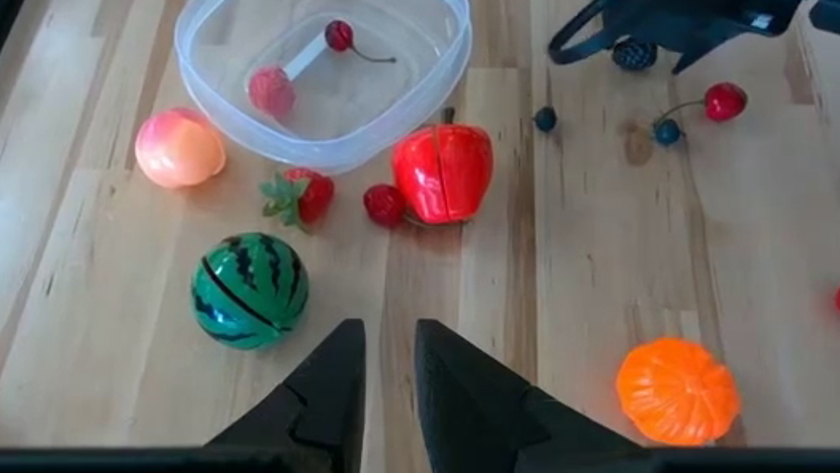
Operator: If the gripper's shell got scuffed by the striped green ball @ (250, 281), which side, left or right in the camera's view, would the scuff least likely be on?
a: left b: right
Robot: b
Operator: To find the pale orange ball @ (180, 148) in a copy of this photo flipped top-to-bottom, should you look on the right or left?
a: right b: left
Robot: b
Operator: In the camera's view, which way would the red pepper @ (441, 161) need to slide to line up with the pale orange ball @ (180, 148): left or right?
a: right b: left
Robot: b
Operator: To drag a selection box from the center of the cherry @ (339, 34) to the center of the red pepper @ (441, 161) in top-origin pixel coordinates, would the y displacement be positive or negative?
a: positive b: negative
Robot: a
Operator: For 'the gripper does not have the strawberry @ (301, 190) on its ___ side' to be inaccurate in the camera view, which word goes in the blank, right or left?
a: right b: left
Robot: b
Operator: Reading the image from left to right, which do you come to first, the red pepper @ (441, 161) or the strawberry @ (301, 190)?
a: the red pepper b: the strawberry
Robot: b
